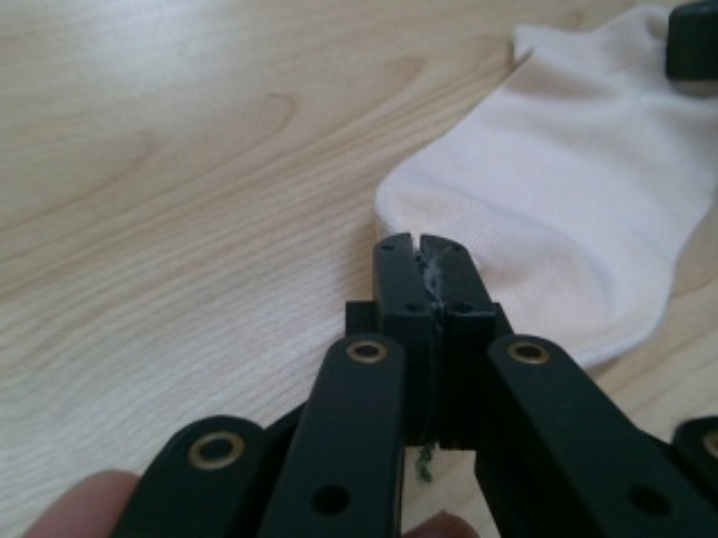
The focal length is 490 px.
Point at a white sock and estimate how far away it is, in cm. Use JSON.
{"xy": [568, 180], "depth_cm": 15.6}
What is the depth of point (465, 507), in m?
0.109
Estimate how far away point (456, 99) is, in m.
0.163
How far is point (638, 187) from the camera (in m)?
0.162
